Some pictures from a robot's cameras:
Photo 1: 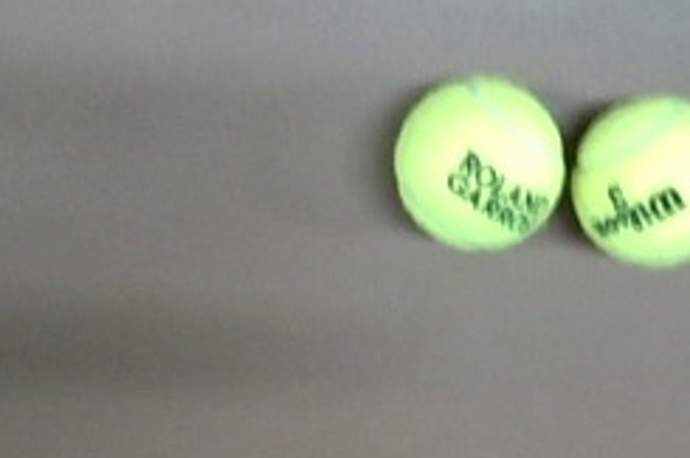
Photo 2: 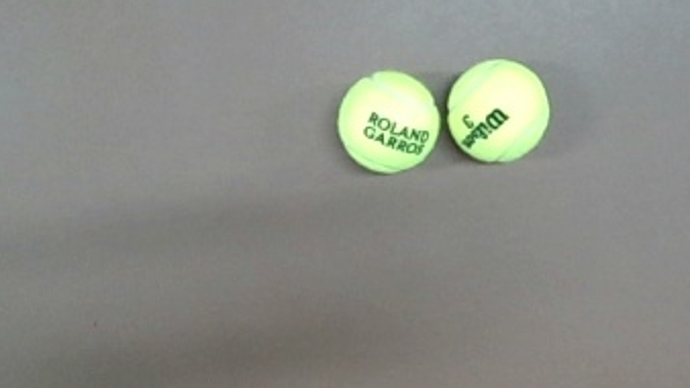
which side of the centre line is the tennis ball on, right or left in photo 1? Right
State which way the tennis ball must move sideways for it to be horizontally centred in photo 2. Left
